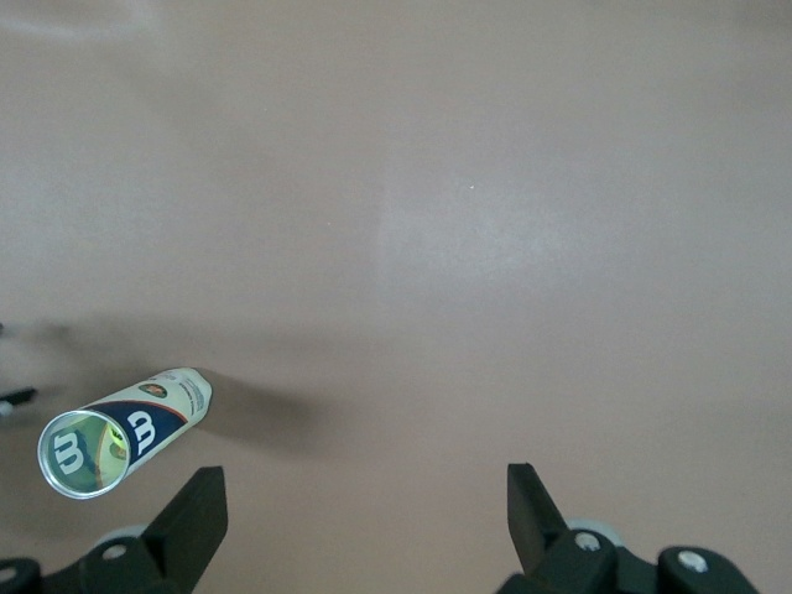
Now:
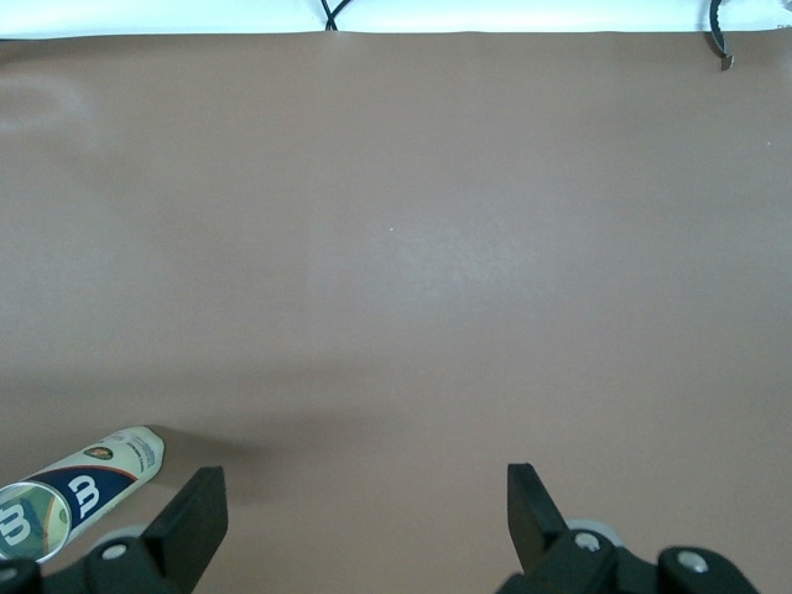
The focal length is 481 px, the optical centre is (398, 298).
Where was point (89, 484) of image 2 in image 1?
[146, 421]
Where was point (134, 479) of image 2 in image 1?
[185, 421]
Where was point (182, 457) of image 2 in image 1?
[228, 403]
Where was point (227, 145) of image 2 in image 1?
[305, 78]
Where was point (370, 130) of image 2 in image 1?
[460, 77]
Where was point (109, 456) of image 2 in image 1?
[163, 394]
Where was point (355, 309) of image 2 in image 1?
[425, 269]
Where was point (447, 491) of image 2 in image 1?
[500, 469]
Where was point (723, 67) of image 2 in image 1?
out of view
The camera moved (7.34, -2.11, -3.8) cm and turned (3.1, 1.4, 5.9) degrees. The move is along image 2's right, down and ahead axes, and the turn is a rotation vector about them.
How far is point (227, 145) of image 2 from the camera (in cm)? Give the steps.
In image 1: (305, 78)
Lens distortion: small
Without the rotation = (305, 78) rotated by (-3.1, -1.4, -5.9) degrees = (274, 119)
Shift in x = 274 - 227 = 47 px
Pixels from centre = 274 - 398 = -124 px
Depth = (focal length * move right - pixels from centre * move ahead) / shift = (481 * 7.34 - (-124) * (-3.8)) / 47 = (3530.54 - 471.2) / 47 = 3059.34 / 47 = 65.1 cm
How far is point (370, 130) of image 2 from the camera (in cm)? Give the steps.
In image 1: (460, 77)
Lens distortion: small
Without the rotation = (460, 77) rotated by (-3.1, -1.4, -5.9) degrees = (426, 104)
Shift in x = 426 - 370 = 56 px
Pixels from centre = 426 - 398 = 28 px
Depth = (focal length * move right - pixels from centre * move ahead) / shift = (481 * 7.34 - 28 * (-3.8)) / 56 = (3530.54 - (-106.4)) / 56 = 3636.94 / 56 = 64.9 cm
